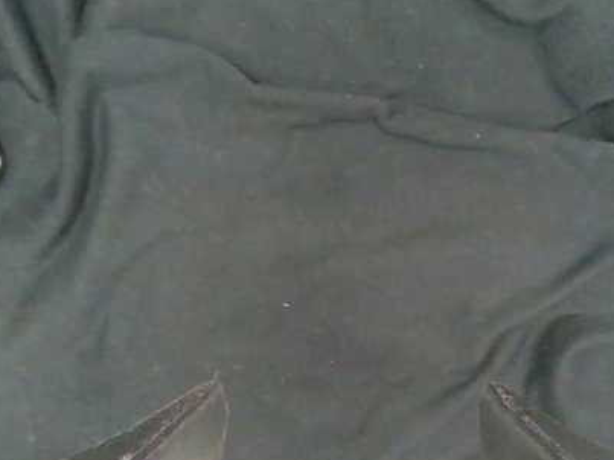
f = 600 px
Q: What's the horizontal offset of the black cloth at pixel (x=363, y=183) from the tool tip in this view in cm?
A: Right 0.4 cm
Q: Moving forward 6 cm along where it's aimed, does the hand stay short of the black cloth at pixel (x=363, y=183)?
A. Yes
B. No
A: A
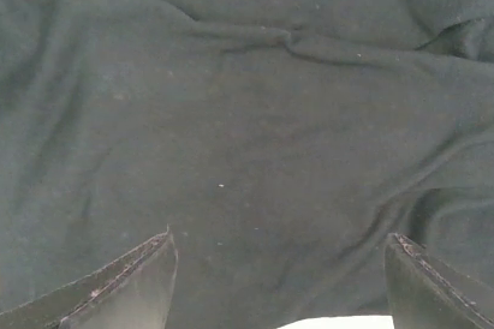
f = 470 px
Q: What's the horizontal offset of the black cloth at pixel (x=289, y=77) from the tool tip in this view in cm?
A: Right 0.4 cm
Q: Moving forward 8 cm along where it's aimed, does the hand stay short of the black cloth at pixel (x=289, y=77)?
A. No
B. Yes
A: B
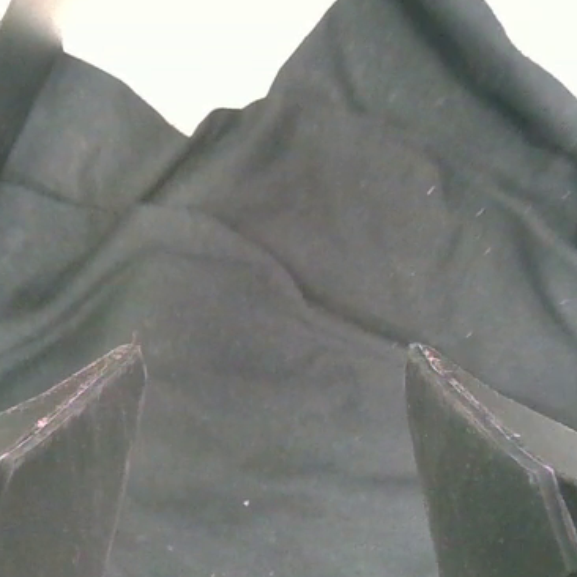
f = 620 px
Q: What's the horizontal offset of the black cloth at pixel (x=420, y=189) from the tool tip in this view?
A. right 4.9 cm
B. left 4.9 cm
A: A
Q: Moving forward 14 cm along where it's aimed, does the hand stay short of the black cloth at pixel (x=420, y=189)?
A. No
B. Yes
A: A
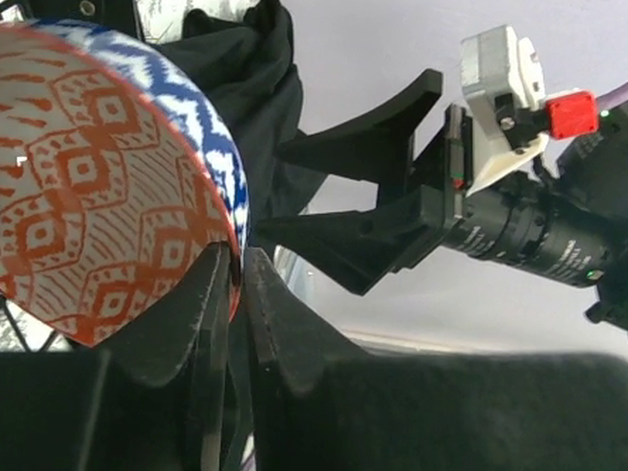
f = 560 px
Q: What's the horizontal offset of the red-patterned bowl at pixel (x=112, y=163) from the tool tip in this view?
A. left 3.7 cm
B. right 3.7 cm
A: A
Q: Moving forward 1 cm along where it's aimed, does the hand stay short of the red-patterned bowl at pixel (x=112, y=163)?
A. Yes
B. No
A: A
